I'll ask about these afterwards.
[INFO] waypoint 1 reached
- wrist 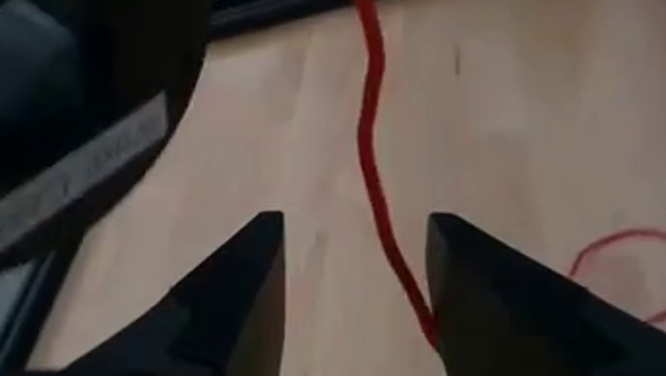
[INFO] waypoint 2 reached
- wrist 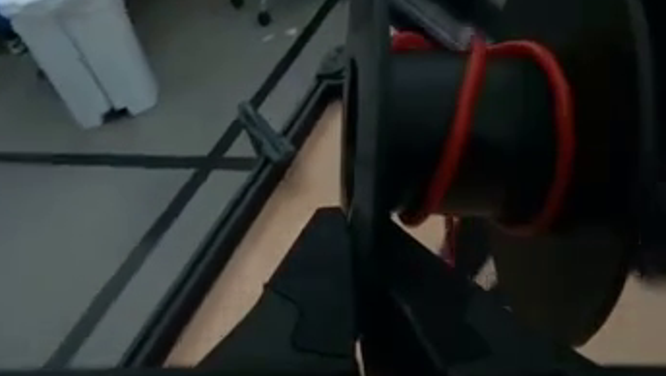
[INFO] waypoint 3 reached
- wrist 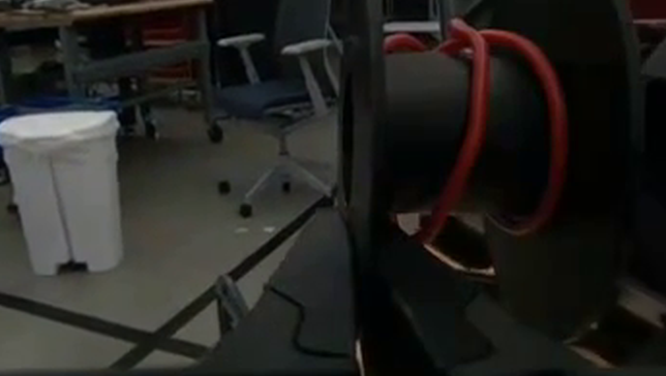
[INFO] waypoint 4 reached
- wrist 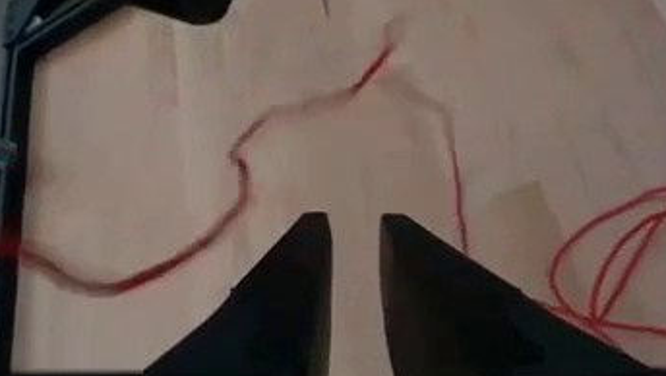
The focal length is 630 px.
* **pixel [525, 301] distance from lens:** 7 cm
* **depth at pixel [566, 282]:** 30 cm
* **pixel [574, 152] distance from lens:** 32 cm
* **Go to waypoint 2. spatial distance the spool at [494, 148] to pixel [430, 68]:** 2 cm
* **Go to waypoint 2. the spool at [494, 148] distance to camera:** 12 cm
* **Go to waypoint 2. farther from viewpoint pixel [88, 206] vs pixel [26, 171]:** pixel [26, 171]
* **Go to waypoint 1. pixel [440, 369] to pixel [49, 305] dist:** 29 cm
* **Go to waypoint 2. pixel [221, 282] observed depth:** 51 cm
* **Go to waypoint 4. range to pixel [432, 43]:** 38 cm
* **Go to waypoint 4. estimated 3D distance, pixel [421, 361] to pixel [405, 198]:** 27 cm
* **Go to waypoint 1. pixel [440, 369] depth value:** 33 cm
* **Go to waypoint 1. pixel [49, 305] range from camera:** 46 cm
